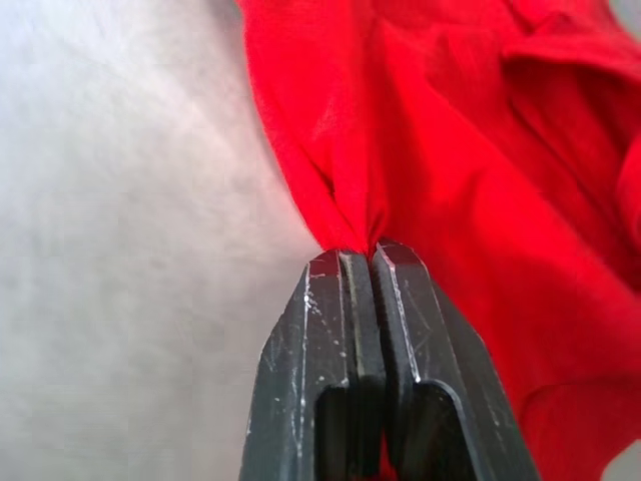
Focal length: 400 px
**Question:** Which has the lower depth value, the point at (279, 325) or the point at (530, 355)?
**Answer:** the point at (279, 325)

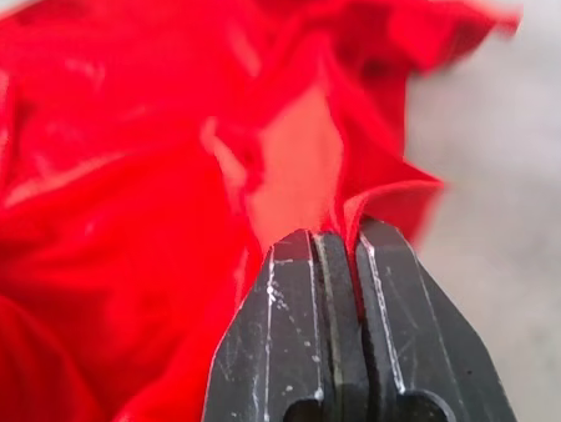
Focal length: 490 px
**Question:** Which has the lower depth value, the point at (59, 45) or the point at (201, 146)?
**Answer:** the point at (201, 146)

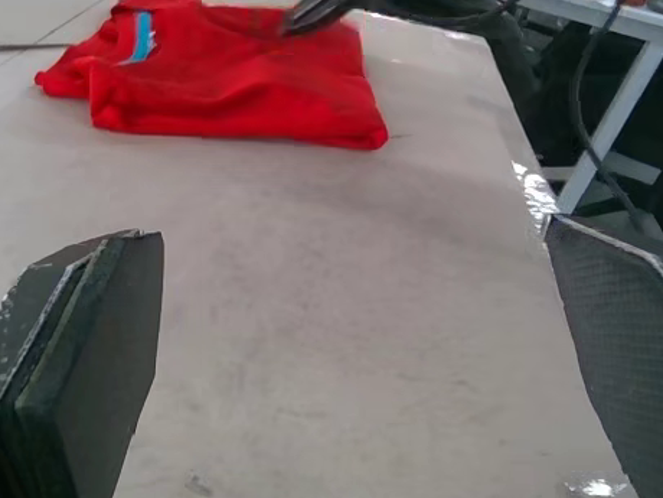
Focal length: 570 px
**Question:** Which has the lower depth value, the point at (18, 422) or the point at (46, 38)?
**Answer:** the point at (18, 422)

